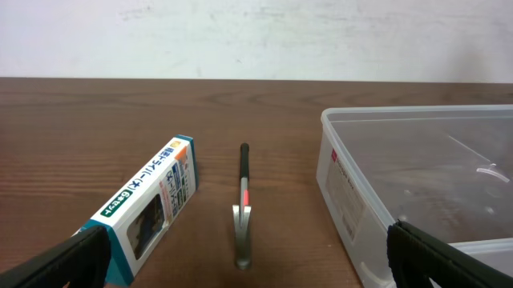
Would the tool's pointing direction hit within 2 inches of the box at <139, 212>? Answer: No
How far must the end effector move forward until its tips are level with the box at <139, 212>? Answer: 100 millimetres
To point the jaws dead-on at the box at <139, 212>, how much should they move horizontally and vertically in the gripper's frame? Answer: Left: 99 millimetres, down: 75 millimetres
